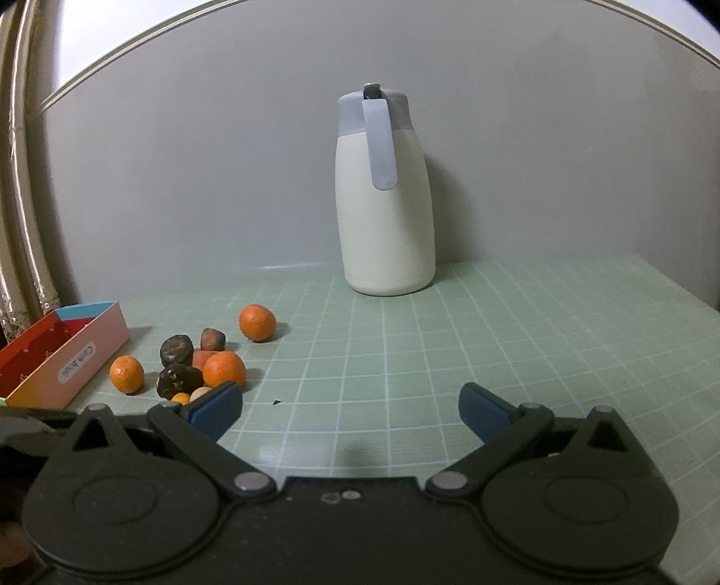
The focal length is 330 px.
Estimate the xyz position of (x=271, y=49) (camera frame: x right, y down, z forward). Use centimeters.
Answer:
(-13.3, -42.1, 42.0)

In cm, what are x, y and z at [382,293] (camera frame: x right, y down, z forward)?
(3.9, -1.5, 42.6)

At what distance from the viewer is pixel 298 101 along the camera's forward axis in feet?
1.50

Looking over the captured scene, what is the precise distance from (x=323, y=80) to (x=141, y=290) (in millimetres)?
553

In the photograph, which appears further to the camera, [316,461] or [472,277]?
[472,277]

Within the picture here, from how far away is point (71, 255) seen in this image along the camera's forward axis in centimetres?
60.8

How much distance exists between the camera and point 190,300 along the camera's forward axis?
1.674 feet

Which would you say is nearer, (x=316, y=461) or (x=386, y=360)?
(x=316, y=461)

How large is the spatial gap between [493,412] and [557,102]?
56.5 centimetres

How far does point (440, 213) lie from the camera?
0.51m

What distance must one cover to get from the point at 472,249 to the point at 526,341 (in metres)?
0.27

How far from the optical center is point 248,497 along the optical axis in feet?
0.17

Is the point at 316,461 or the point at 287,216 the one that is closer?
the point at 316,461

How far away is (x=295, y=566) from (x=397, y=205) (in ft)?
1.24

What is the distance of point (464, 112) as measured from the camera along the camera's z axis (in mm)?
438

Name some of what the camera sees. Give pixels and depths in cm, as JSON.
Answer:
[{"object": "grey wall", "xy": [180, 158], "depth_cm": 50.6}, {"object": "cream jug", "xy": [387, 198], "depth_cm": 37.5}]

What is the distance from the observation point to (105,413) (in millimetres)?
70

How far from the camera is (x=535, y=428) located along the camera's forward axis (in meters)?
0.07
